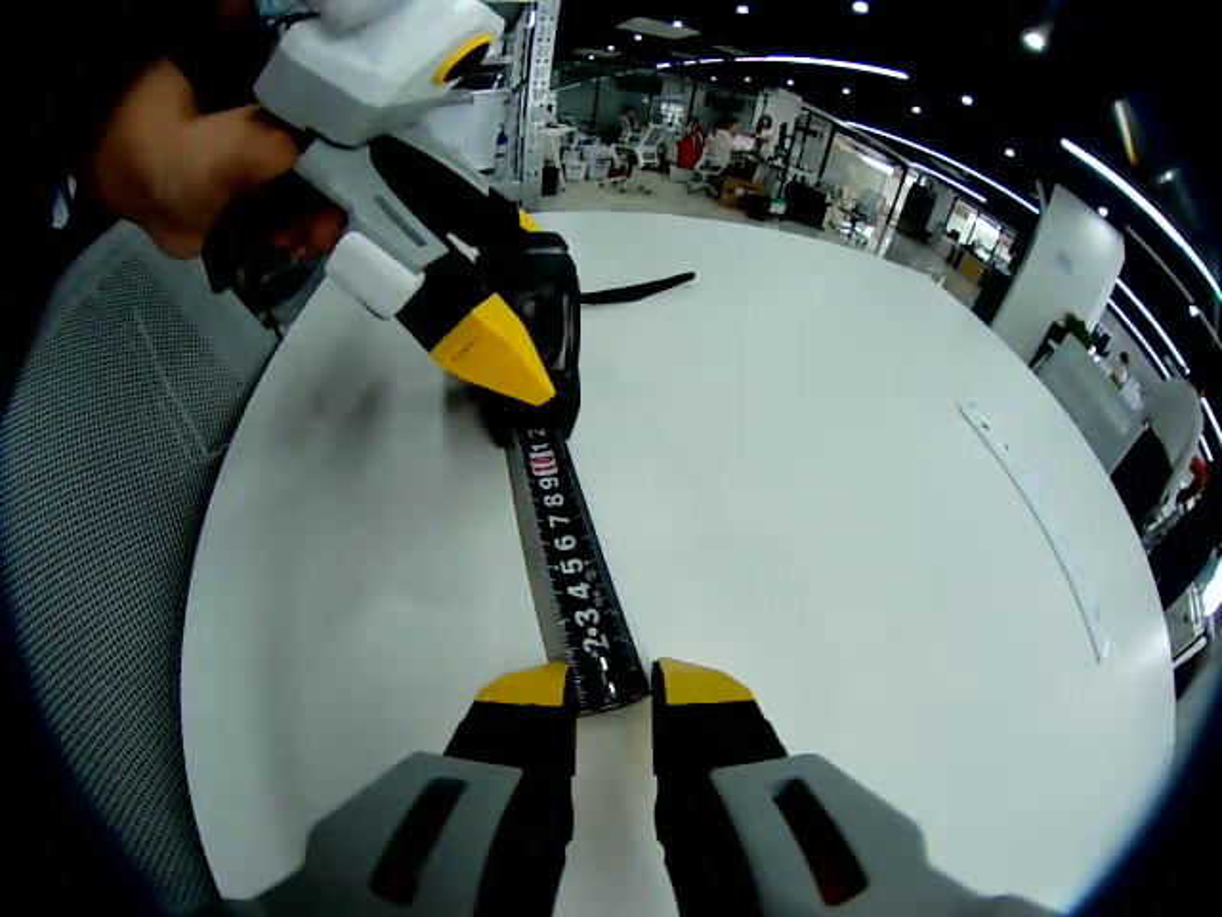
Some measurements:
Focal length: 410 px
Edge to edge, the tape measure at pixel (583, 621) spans 2.8 centimeters.
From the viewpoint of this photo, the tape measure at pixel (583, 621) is 12.0 centimeters away.
